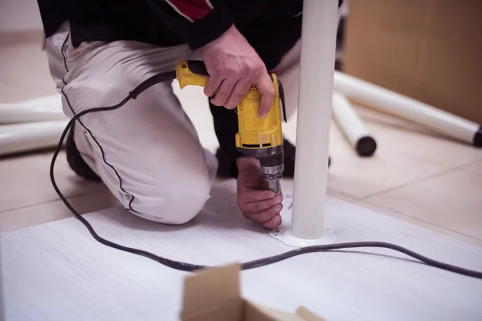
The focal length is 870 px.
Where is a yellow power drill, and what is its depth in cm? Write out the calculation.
Position in the image: (250, 123)
Edges: (194, 60), (283, 169)
Size in the image = √((283 - 194)² + (169 - 60)²) = 141 px
Real size ≈ 25.6 cm
Distance from the camera = focal length × real size / size in the image = 870 × 25.6 / 141 = 158.0 cm
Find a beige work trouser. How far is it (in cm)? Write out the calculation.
Position in the image: (140, 126)
Edges: (59, 30), (206, 201)
Size in the image = √((206 - 59)² + (201 - 30)²) = 225 px
Real size ≈ 43.5 cm
Distance from the camera = focal length × real size / size in the image = 870 × 43.5 / 225 = 168.2 cm
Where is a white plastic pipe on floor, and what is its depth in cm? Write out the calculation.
Position in the image: (353, 126)
Edges: (333, 92), (370, 155)
Size in the image = √((370 - 333)² + (155 - 92)²) = 73 px
Real size ≈ 19.2 cm
Distance from the camera = focal length × real size / size in the image = 870 × 19.2 / 73 = 228.8 cm
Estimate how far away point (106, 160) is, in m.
1.673
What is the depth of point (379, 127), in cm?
249.2
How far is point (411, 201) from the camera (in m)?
1.883
